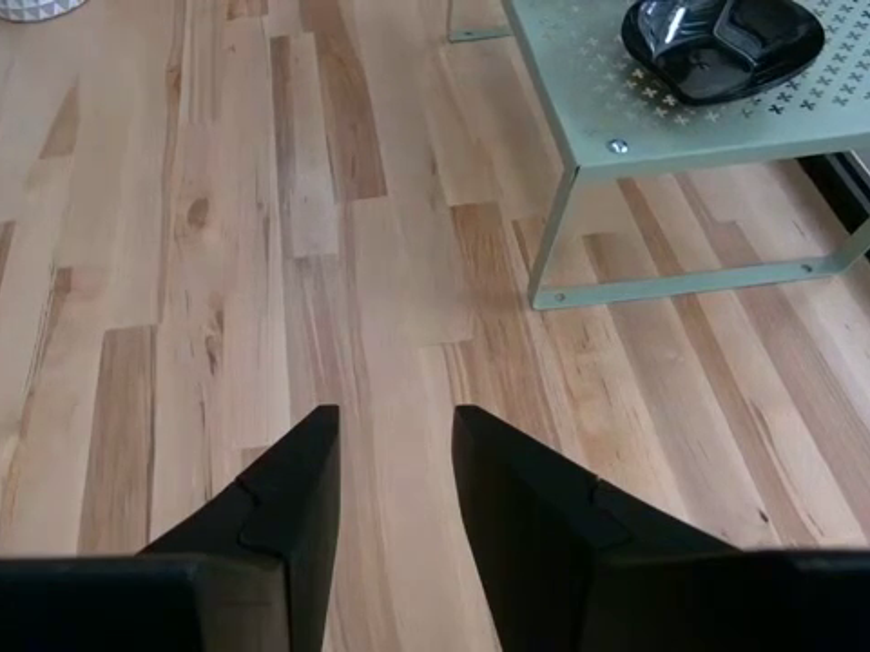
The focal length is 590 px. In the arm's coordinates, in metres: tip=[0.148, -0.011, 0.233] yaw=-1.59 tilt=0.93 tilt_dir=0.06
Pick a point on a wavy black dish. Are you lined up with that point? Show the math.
Wavy black dish: at (725, 47)
Going straight down, the gripper lands at: (413, 603)
Offset right in the image: about 0.167 m
Offset up in the image: about 0.228 m
Image right, in the arm's axes = (cos(yaw), sin(yaw)) = (cos(-1.59), sin(-1.59)) = (-0.019, -1.000)
Image up, in the arm's axes = (-sin(yaw), cos(yaw)) = (1.000, -0.019)
Move = offset right * image right + offset up * image up = 0.167 * (-0.019, -1.000) + 0.228 * (1.000, -0.019) = (0.225, -0.171) m
Goal = tip + move = (0.148, -0.011) + (0.225, -0.171) = (0.373, -0.182) m
Distance to move = sqrt(0.225^2 + (-0.171)^2) = 0.283 m
Lined up (within 0.02 m)? 0.283 >= 0.02, so no
